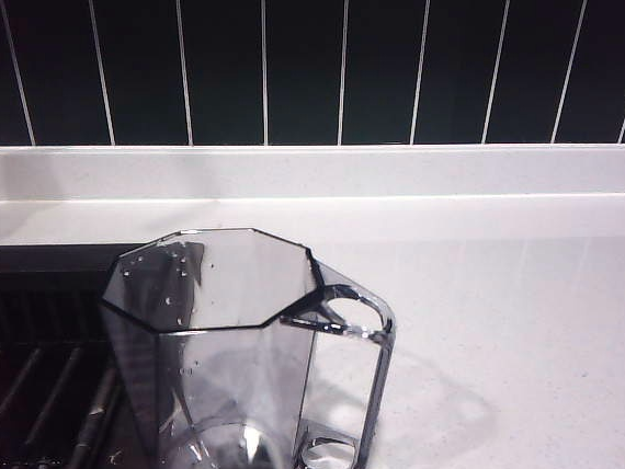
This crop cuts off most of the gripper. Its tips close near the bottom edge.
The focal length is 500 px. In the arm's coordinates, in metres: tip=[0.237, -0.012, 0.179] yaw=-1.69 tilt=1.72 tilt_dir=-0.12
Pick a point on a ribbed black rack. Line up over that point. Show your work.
Ribbed black rack: pixel (15, 395)
Where the gripper would land: below the image
Offset right in the image ≈ -0.197 m
Offset up in the image ≈ 0.216 m
Image right, in the arm's axes = (cos(yaw), sin(yaw)) = (cos(-1.69), sin(-1.69)) = (-0.119, -0.993)
Image up, in the arm's axes = (-sin(yaw), cos(yaw)) = (0.993, -0.119)
Move = offset right × image right + offset up × image up = -0.197 × (-0.119, -0.993) + 0.216 × (0.993, -0.119) = (0.238, 0.170) m
Target = tip + move = (0.237, -0.012) + (0.238, 0.170) = (0.475, 0.158) m
Length of the move = √(0.238² + 0.170²) = 0.292 m
Lined up before moving (within 0.02 m)? 0.292 ≥ 0.02, so no
